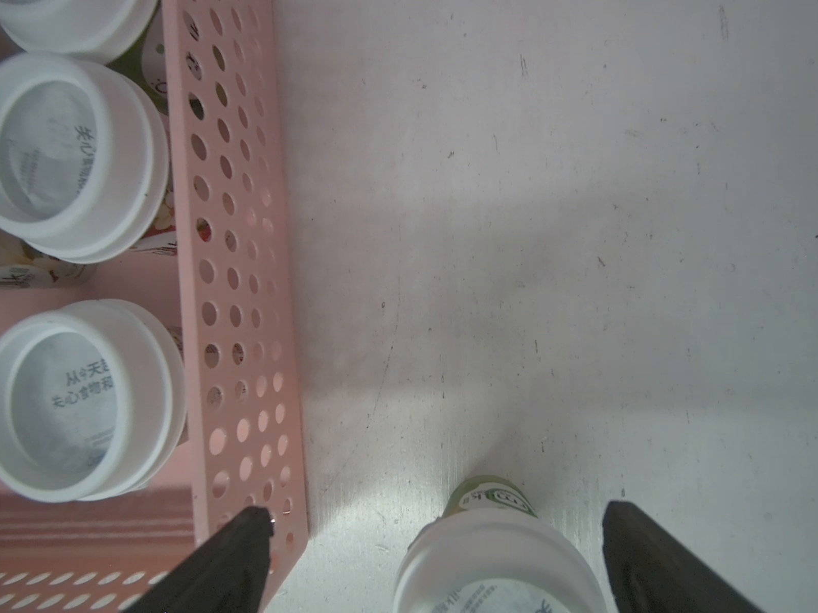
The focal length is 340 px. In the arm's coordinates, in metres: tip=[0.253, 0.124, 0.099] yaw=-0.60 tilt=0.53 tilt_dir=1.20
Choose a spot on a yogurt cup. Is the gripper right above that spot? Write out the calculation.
Yogurt cup: at (487, 560)
Where the gripper would land: (443, 432)
Error right in the picture ≈ 0.015 m
Error up in the picture ≈ -0.014 m
Picture right, in the arm's axes = (cos(yaw), sin(yaw)) = (cos(-0.60), sin(-0.60)) = (0.825, -0.565)
Picture up, in the arm's axes = (-sin(yaw), cos(yaw)) = (0.565, 0.825)
Move = error right * picture right + error up * picture up = 0.015 * (0.825, -0.565) + (-0.014) * (0.565, 0.825) = (0.004, -0.020) m
New position = tip + move = (0.253, 0.124) + (0.004, -0.020) = (0.257, 0.104) m
Length of the move = sqrt(0.004^2 + (-0.020)^2) = 0.02040 m
Lined up (within 0.02 m)? 0.02040 >= 0.02, so no
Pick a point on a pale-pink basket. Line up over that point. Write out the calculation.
Pale-pink basket: at (33, 552)
Where the gripper would land: (443, 432)
Error right in the picture ≈ -0.243 m
Error up in the picture ≈ -0.074 m
Picture right, in the arm's axes = (cos(yaw), sin(yaw)) = (cos(-0.60), sin(-0.60)) = (0.825, -0.565)
Picture up, in the arm's axes = (-sin(yaw), cos(yaw)) = (0.565, 0.825)
Move = error right * picture right + error up * picture up = -0.243 * (0.825, -0.565) + (-0.074) * (0.565, 0.825) = (-0.242, 0.076) m
New position = tip + move = (0.253, 0.124) + (-0.242, 0.076) = (0.011, 0.200) m
Length of the move = sqrt((-0.242)^2 + 0.076^2) = 0.254 m
Lined up before moving (within 0.02 m)? 0.254 >= 0.02, so no
